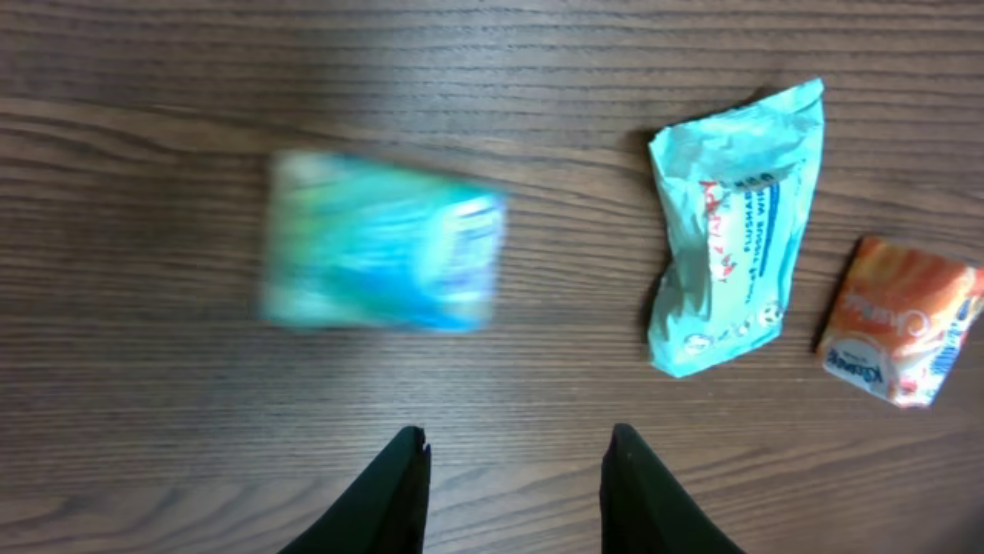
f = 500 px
### Could you tell me the width of the wipes packet near <735, 159>, in millimetres?
About 63 millimetres

### Estimate the actual length of the wipes packet near <735, 159>. [millimetres]
About 115 millimetres

### Depth to the wipes packet near <735, 159>, please. [millimetres]
About 206 millimetres

### What's the depth to the small orange packet near <910, 299>, in millimetres?
About 236 millimetres

